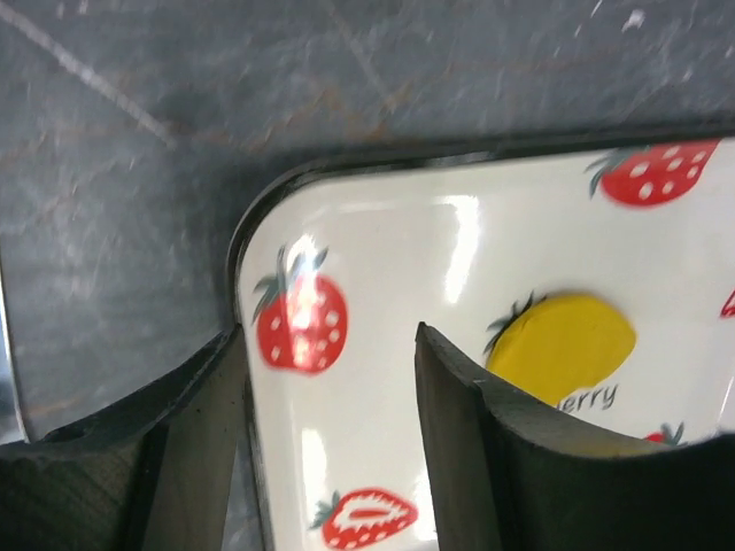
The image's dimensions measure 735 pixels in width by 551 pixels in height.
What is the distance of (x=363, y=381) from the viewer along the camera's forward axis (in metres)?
0.248

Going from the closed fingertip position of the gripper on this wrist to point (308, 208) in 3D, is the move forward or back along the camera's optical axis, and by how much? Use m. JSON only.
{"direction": "forward", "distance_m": 0.052}

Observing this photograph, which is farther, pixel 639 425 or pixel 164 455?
pixel 639 425

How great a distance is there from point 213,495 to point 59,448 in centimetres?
5.1

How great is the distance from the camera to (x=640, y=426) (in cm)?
34.5

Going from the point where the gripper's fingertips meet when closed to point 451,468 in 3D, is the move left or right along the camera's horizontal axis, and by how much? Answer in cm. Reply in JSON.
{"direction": "right", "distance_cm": 2.8}

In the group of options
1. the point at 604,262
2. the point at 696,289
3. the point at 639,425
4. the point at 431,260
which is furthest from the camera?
the point at 639,425

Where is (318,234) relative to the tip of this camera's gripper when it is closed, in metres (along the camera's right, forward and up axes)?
(-0.010, 0.061, 0.036)

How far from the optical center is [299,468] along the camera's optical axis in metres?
0.254

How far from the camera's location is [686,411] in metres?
0.356

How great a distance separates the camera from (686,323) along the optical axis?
320 mm

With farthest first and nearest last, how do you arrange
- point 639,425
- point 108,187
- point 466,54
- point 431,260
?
1. point 639,425
2. point 431,260
3. point 466,54
4. point 108,187

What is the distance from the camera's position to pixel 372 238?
220mm

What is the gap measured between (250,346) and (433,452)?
11.1 cm

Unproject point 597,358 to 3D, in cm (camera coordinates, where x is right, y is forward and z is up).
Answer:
(13.1, 29.2, -4.8)

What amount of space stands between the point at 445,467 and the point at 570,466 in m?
0.060

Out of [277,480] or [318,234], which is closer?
[318,234]

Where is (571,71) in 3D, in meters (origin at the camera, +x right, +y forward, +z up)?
(0.091, 0.228, 0.092)

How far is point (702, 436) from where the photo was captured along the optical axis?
0.375 meters

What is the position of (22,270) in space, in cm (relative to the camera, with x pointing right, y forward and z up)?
(-12.8, 17.6, 0.2)

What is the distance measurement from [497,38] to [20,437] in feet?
0.855

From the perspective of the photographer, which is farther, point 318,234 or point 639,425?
point 639,425

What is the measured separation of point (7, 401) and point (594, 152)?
0.279m

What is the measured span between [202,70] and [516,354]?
20.4 cm

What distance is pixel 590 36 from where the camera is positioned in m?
0.225

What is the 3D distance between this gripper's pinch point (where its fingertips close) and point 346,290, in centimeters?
7.7

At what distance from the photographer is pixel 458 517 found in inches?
3.86
